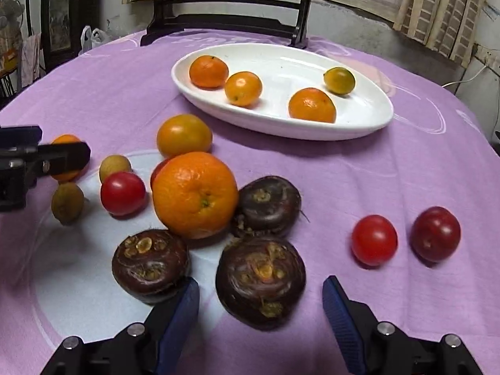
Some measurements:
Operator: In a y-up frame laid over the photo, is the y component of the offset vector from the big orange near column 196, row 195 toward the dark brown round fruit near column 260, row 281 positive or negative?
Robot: negative
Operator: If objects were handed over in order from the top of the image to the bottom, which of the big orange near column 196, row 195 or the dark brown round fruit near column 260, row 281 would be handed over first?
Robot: the big orange
